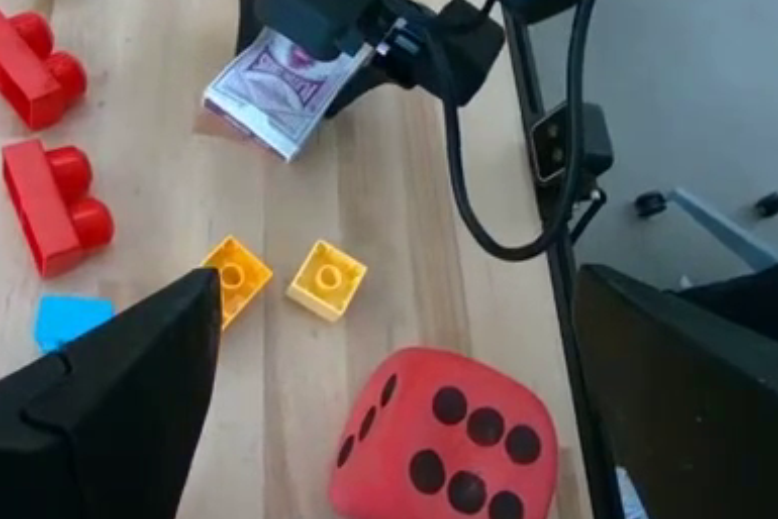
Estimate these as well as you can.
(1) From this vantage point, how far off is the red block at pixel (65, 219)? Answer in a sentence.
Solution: The camera is separated from the red block at pixel (65, 219) by 31.8 cm.
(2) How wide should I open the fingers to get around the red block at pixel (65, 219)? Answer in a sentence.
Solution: In reality, the red block at pixel (65, 219) is 3.6 cm wide.
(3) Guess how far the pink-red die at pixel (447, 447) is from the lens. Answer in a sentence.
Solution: The camera is separated from the pink-red die at pixel (447, 447) by 27.8 cm.
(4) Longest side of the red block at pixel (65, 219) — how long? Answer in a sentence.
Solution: The span of the red block at pixel (65, 219) along its longest direction is 6.5 cm.
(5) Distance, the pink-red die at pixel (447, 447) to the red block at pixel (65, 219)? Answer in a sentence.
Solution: distance from the pink-red die at pixel (447, 447) to the red block at pixel (65, 219) is roughly 20.7 cm
